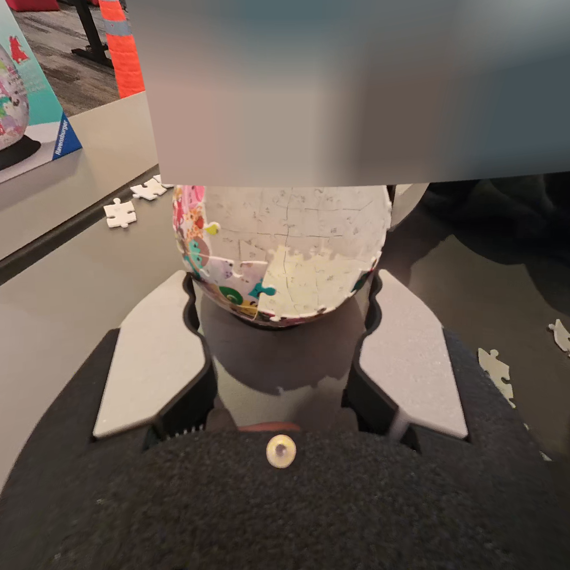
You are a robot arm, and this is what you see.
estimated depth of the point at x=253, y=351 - 7.0 inches.
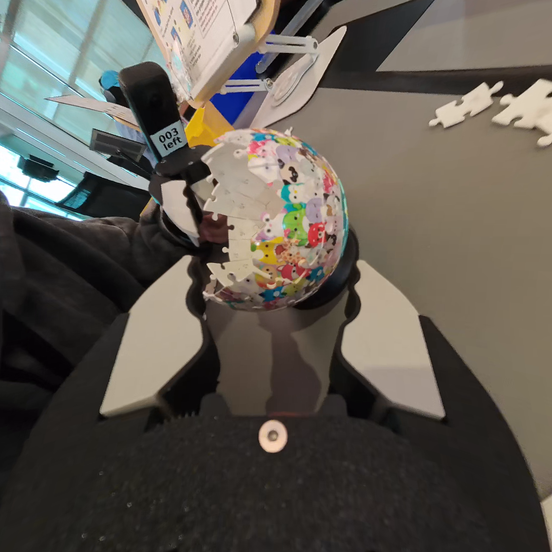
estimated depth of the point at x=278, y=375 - 7.9 inches.
